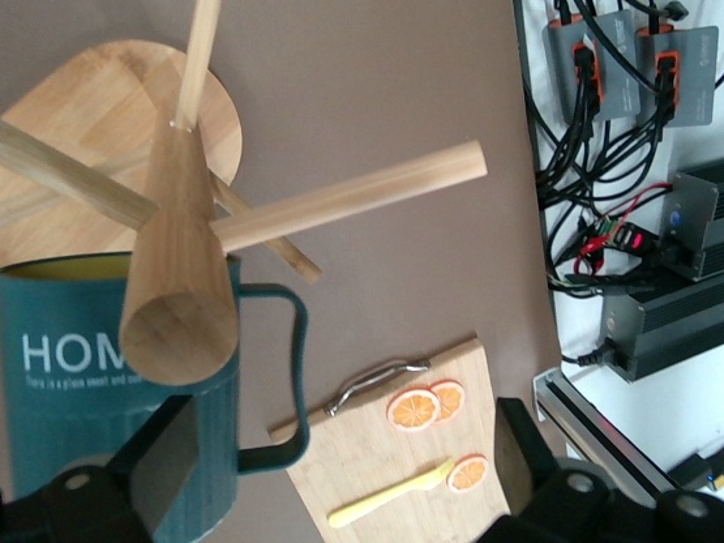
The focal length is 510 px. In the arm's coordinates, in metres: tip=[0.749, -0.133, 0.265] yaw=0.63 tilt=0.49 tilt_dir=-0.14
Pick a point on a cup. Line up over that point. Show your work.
Cup: pixel (76, 400)
Spot straight below the gripper: (239, 185)
Offset right in the picture ≈ -0.077 m
Offset up in the picture ≈ 0.022 m (as if seen from straight overhead; perspective puts the point's pixel below the landing spot)
Picture right, in the arm's axes = (cos(yaw), sin(yaw)) = (cos(0.63), sin(0.63)) = (0.808, 0.589)
Picture up, in the arm's axes = (-sin(yaw), cos(yaw)) = (-0.589, 0.808)
Move = offset right × picture right + offset up × picture up = -0.077 × (0.808, 0.589) + 0.022 × (-0.589, 0.808) = (-0.075, -0.028) m
New position = tip + move = (0.749, -0.133) + (-0.075, -0.028) = (0.674, -0.161) m
Distance to move = √((-0.075)² + (-0.028)²) = 0.080 m
Lined up before the move (within 0.02 m)? 0.080 ≥ 0.02, so no
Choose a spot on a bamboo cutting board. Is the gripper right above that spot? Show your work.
Bamboo cutting board: pixel (356, 454)
Spot straight below the gripper: (239, 185)
Offset right in the picture ≈ 0.082 m
Offset up in the picture ≈ -0.309 m
Picture right, in the arm's axes = (cos(yaw), sin(yaw)) = (cos(0.63), sin(0.63)) = (0.808, 0.589)
Picture up, in the arm's axes = (-sin(yaw), cos(yaw)) = (-0.589, 0.808)
Move = offset right × picture right + offset up × picture up = 0.082 × (0.808, 0.589) + (-0.309) × (-0.589, 0.808) = (0.248, -0.201) m
New position = tip + move = (0.749, -0.133) + (0.248, -0.201) = (0.997, -0.334) m
Distance to move = √(0.248² + (-0.201)²) = 0.319 m
Lined up (within 0.02 m)? 0.319 ≥ 0.02, so no
